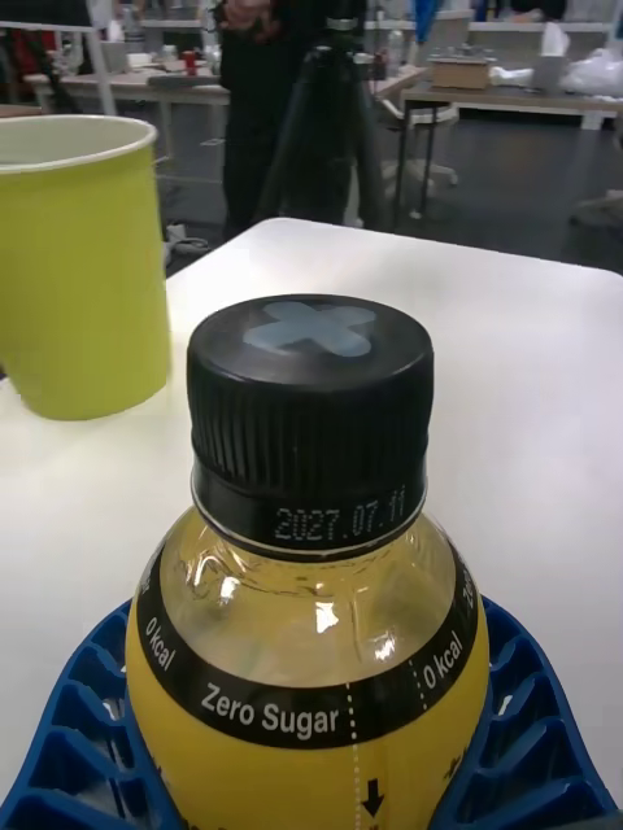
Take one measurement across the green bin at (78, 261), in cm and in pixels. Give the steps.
Real size ≈ 28.4 cm
Edges: (85, 116), (85, 419)
Size in the image = 419 − 116 = 303 px
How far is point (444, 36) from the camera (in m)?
2.725
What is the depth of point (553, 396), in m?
0.515
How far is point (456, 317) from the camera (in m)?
0.641
